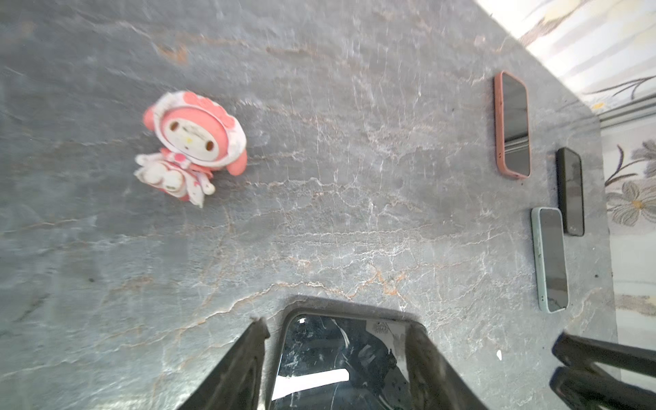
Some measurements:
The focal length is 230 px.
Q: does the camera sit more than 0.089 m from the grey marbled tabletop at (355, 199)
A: Yes.
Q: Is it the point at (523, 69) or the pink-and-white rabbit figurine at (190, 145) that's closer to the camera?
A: pink-and-white rabbit figurine at (190, 145)
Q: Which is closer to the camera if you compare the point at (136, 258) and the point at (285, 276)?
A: point at (136, 258)
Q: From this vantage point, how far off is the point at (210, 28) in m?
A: 0.176
